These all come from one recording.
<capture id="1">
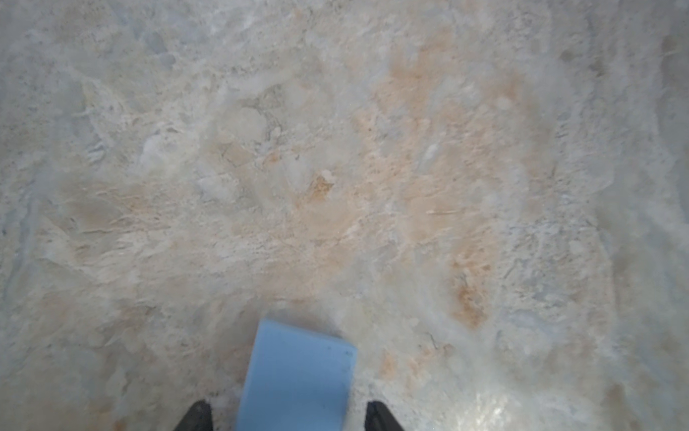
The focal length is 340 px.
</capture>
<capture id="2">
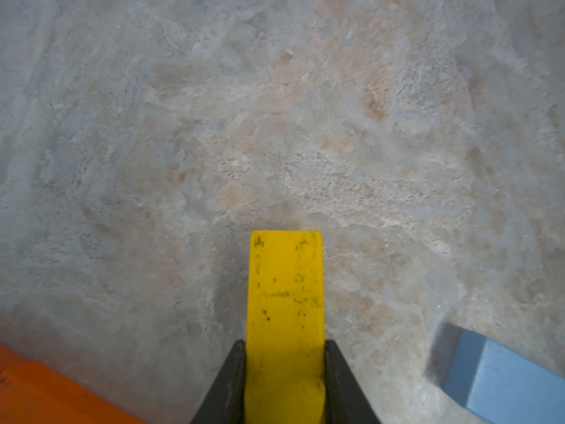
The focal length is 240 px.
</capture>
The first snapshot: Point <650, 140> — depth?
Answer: 15.4 cm
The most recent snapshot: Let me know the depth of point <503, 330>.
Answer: 11.1 cm
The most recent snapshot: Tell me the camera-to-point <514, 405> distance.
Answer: 9.1 cm
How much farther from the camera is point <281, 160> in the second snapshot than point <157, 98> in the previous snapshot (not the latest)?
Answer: 2.7 cm
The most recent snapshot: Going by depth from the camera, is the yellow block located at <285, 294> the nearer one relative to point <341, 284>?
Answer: yep
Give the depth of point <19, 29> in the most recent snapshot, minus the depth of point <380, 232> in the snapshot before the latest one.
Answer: 4.1 cm
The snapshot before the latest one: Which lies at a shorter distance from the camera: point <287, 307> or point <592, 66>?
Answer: point <287, 307>
